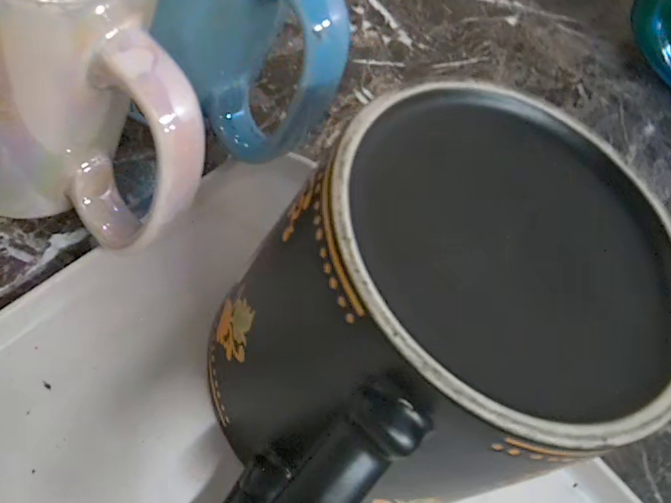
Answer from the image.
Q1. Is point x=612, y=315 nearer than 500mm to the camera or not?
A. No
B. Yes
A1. B

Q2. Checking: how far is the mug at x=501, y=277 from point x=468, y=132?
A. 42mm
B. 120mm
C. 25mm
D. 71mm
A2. A

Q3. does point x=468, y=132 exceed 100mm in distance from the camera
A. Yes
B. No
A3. A

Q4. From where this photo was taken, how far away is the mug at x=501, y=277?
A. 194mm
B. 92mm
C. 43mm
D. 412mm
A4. A

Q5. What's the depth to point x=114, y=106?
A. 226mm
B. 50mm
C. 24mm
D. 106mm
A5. A

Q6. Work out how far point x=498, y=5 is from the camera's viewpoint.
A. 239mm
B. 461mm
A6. B

